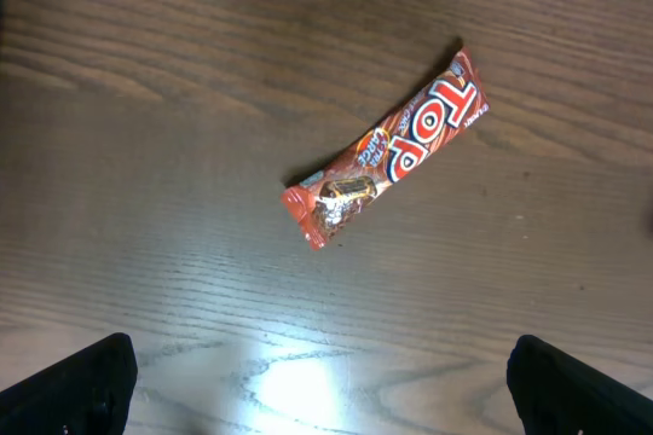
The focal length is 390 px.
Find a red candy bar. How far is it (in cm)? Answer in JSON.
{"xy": [336, 192], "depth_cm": 28.2}
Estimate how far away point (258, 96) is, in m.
0.291
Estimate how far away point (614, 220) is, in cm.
33.4
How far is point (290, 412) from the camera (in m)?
0.330
